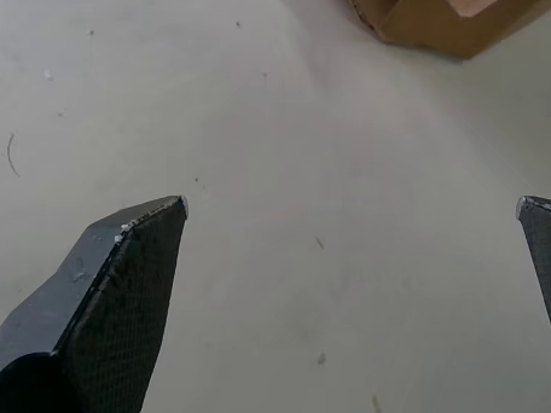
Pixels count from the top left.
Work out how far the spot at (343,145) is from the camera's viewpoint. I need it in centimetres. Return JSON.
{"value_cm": 16.7}

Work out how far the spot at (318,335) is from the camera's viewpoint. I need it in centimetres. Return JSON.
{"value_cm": 13.7}

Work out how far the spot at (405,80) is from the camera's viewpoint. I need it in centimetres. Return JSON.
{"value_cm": 18.8}

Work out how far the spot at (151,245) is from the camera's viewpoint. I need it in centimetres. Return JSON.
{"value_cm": 8.3}

